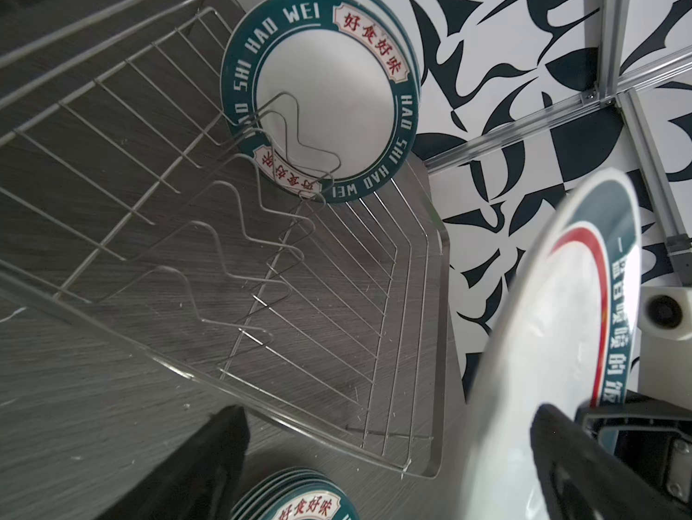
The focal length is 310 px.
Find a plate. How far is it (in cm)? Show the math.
Pixel: (311, 45)
Opposite edges: (247, 154), (394, 35)
Size in the image = √((394 − 247)² + (154 − 35)²) = 189 px
Real size ≈ 17.3 cm
Distance from the camera = focal length × real size / size in the image = 310 × 17.3 / 189 = 28.4 cm
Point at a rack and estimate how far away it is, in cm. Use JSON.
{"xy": [344, 277], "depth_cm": 43.0}
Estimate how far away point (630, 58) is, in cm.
60.7
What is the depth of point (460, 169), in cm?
84.3
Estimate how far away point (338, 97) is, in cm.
29.9
